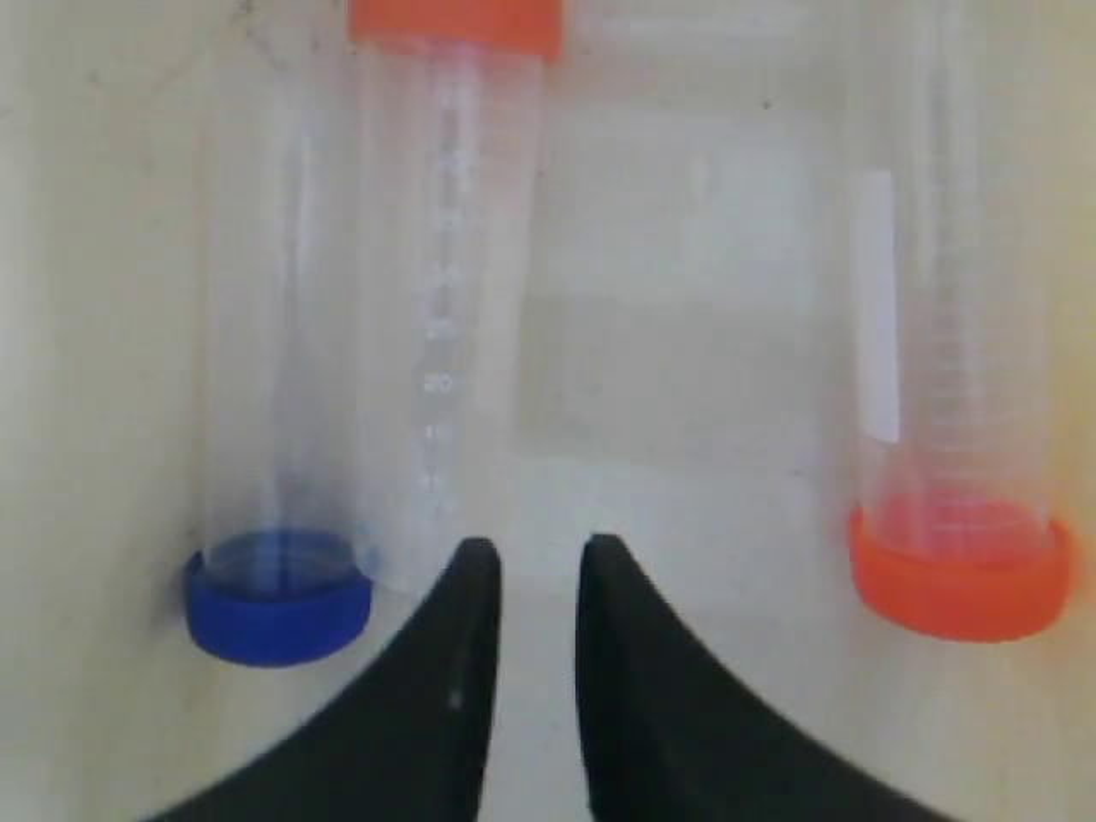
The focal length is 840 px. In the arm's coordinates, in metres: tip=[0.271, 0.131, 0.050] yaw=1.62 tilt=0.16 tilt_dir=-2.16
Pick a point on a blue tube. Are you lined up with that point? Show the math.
Blue tube: at (283, 430)
Spot straight below the gripper: (573, 466)
Offset right in the picture ≈ -0.060 m
Offset up in the picture ≈ 0.004 m
Picture right, in the arm's axes = (cos(yaw), sin(yaw)) = (cos(1.62), sin(1.62)) = (-0.049, 0.999)
Picture up, in the arm's axes = (-sin(yaw), cos(yaw)) = (-0.999, -0.049)
Move = offset right × picture right + offset up × picture up = -0.060 × (-0.049, 0.999) + 0.004 × (-0.999, -0.049) = (-0.001, -0.060) m
Goal = tip + move = (0.271, 0.131) + (-0.001, -0.060) = (0.270, 0.071) m
Length of the move = √((-0.001)² + (-0.060)²) = 0.060 m
Lined up (within 0.02 m)? 0.060 ≥ 0.02, so no
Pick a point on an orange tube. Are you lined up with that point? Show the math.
Orange tube: at (454, 257)
Spot straight below the gripper: (573, 466)
Offset right in the picture ≈ -0.025 m
Offset up in the picture ≈ 0.041 m
Picture right, in the arm's axes = (cos(yaw), sin(yaw)) = (cos(1.62), sin(1.62)) = (-0.049, 0.999)
Picture up, in the arm's axes = (-sin(yaw), cos(yaw)) = (-0.999, -0.049)
Move = offset right × picture right + offset up × picture up = -0.025 × (-0.049, 0.999) + 0.041 × (-0.999, -0.049) = (-0.040, -0.027) m
Goal = tip + move = (0.271, 0.131) + (-0.040, -0.027) = (0.231, 0.104) m
Length of the move = √((-0.040)² + (-0.027)²) = 0.048 m
Lined up (within 0.02 m)? 0.048 ≥ 0.02, so no
